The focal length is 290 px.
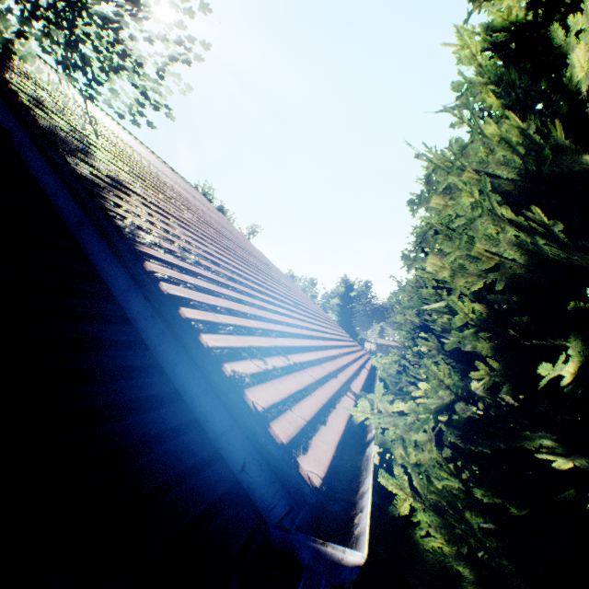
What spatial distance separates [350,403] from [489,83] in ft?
10.8

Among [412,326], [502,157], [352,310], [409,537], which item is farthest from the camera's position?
[352,310]

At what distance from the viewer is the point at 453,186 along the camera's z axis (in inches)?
124

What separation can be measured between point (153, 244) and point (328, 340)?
368 centimetres

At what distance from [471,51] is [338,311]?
5285 centimetres

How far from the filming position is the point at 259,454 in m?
1.32

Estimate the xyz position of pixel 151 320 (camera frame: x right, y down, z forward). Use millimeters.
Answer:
(-827, 152, 1701)

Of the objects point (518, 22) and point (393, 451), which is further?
point (518, 22)

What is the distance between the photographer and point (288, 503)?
52.5 inches

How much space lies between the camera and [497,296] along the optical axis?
2.80 m

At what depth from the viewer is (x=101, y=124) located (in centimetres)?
436

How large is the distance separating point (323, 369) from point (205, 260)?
1609 mm

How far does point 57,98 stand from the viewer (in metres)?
3.36

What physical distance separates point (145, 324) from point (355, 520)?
1483mm

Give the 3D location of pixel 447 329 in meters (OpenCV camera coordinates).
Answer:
(1.92, 0.44, 3.69)

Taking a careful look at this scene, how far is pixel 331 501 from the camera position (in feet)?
5.10

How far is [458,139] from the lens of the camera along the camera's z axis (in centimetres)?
296

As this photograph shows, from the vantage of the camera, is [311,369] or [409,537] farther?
[311,369]

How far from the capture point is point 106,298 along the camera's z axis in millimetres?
1715

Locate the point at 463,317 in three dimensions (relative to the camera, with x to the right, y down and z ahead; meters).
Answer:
(1.46, 0.19, 2.54)

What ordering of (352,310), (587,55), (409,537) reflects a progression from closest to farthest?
(409,537) → (587,55) → (352,310)

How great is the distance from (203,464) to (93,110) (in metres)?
5.91
